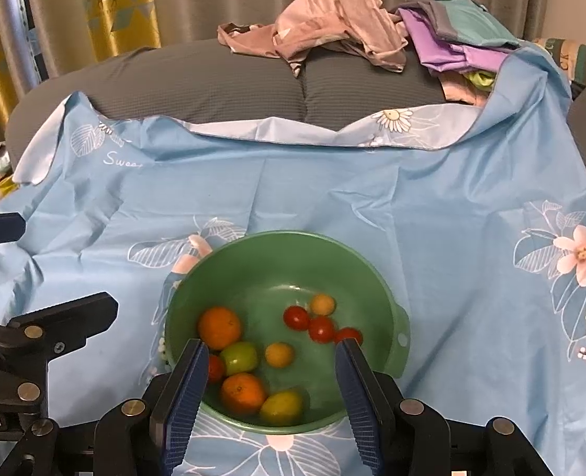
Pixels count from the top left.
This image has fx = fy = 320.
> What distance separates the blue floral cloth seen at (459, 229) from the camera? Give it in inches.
18
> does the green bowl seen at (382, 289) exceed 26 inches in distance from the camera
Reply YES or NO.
NO.
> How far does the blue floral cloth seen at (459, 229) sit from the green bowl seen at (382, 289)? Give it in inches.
10
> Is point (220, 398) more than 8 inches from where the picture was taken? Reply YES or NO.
YES.
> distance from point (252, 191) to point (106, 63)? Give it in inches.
20
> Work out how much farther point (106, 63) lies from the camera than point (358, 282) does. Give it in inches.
11
